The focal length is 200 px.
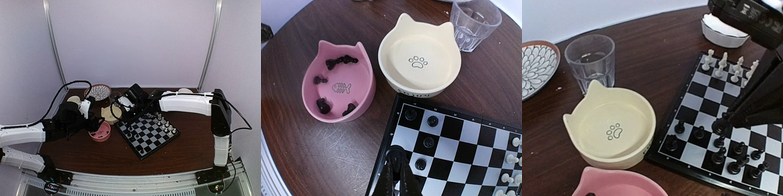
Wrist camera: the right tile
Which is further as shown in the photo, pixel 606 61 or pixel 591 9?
pixel 591 9

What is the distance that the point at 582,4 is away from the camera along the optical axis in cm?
46.7

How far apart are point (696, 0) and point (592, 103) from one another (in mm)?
579

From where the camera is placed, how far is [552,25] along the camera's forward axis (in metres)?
0.458

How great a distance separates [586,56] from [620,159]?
20.5 centimetres

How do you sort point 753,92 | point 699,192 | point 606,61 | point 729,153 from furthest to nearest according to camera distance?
point 606,61 > point 729,153 > point 699,192 > point 753,92

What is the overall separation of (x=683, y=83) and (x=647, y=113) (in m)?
0.102

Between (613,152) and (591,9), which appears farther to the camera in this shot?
(591,9)

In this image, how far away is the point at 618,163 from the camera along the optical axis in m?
0.242

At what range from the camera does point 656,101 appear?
35.4cm

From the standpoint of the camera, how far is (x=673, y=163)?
0.854 ft

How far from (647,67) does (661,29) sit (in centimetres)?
17.1

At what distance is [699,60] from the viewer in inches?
16.25

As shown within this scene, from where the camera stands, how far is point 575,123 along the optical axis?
0.929 ft

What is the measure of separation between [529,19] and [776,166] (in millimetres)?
610

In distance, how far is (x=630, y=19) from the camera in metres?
0.583

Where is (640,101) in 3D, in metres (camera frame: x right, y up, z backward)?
(-0.019, -0.006, -0.310)

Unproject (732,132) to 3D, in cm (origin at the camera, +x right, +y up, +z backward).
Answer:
(12.8, -5.5, -29.5)

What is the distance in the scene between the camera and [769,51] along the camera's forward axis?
15.4cm

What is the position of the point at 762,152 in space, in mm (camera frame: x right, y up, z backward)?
(161, -79, -252)

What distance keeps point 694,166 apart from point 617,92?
16.6cm

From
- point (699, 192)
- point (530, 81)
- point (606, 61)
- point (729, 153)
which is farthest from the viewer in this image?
point (530, 81)

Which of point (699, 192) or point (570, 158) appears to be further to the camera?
point (570, 158)
